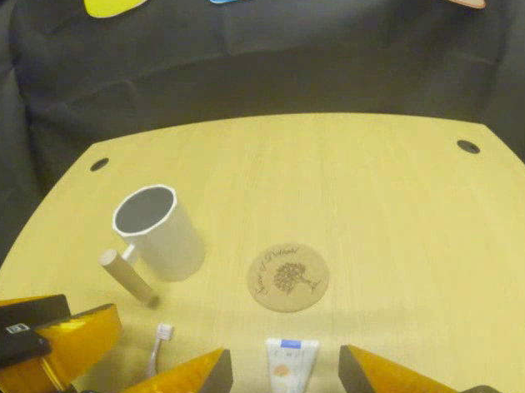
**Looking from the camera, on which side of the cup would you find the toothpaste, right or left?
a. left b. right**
b

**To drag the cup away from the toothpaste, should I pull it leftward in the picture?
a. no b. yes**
b

